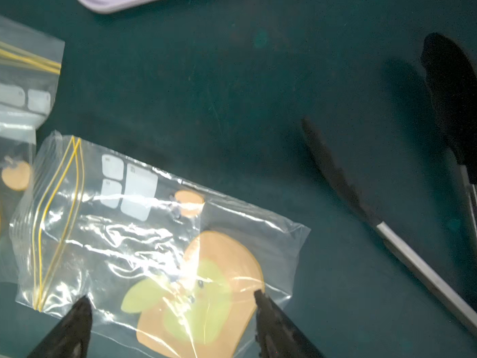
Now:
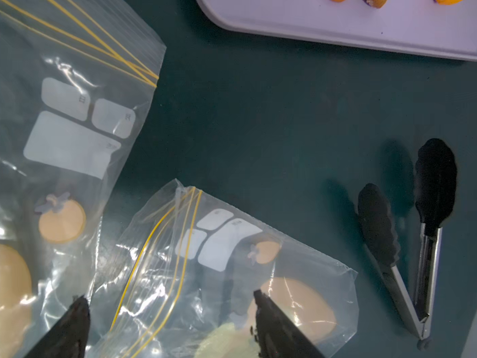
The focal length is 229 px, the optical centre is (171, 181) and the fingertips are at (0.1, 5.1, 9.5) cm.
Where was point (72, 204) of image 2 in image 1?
[23, 163]
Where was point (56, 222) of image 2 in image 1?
[13, 175]
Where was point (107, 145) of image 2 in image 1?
[32, 118]
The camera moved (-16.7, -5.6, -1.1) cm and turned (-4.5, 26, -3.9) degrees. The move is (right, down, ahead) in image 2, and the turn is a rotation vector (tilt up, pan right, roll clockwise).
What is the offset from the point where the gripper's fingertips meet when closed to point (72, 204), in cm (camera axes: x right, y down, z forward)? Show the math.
In image 1: (23, 163)
Lens distortion: small
With the camera's turn undone = (23, 163) rotated by (4.5, -26, 3.9) degrees = (-209, 105)
Disparity in x = -209 - 72 = -281 px
Pixels from centre = -209 - 171 = -380 px
Depth = (focal length * move right - pixels from centre * move ahead) / disparity = (229 * (-16.7) - (-380) * (-1.1)) / (-281) = (-3824.3 - 418) / (-281) = -4242.3 / (-281) = 15.1 cm
Right of the camera = (x - centre x) * depth / focal length = (72 - 171) * 15.1 / 229 = -6.5 cm
Down from the camera = (y - centre y) * depth / focal length = (204 - 181) * 15.1 / 229 = 1.5 cm
Offset = (right, down, depth) - fingertips = (-6.5, 1.5, 15.1) - (0.1, 5.1, 9.5) = (-6.6, -3.6, 5.6) cm
Would closing now pinch that exact spot? no
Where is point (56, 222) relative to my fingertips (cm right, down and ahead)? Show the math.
In image 1: (13, 175)
Lens distortion: small
With the camera's turn undone = (13, 175) rotated by (4.5, -26, 3.9) degrees = (-237, 123)
Disparity in x = -237 - 56 = -293 px
Pixels from centre = -237 - 171 = -408 px
Depth = (focal length * move right - pixels from centre * move ahead) / disparity = (229 * (-16.7) - (-408) * (-1.1)) / (-293) = (-3824.3 - 448.8) / (-293) = -4273.1 / (-293) = 14.6 cm
Right of the camera ≈ -7.4 cm
Down from the camera ≈ 2.4 cm
Offset = (right, down, depth) - fingertips = (-7.4, 2.4, 14.6) - (0.1, 5.1, 9.5) = (-7.5, -2.7, 5.1) cm
Would closing now pinch that exact spot? no
